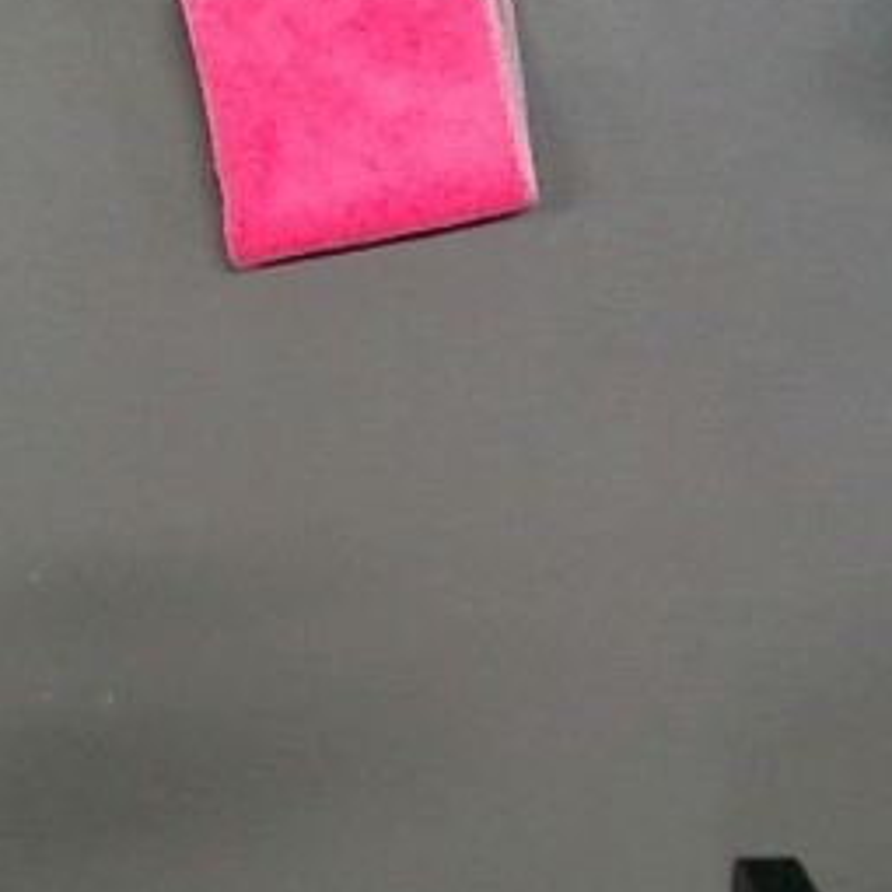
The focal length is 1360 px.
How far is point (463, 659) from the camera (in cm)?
56.8
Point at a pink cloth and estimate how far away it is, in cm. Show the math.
Location: (358, 71)
Opposite edges: (205, 106), (518, 49)
Span in pixels = sqrt((518 - 205)^2 + (106 - 49)^2) = 318 px
Real span: about 11.9 cm
Depth = focal length * real span / span in pixels = 1360 * 11.9 / 318 = 50.9 cm
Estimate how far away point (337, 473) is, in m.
0.553
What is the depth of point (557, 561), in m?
0.559
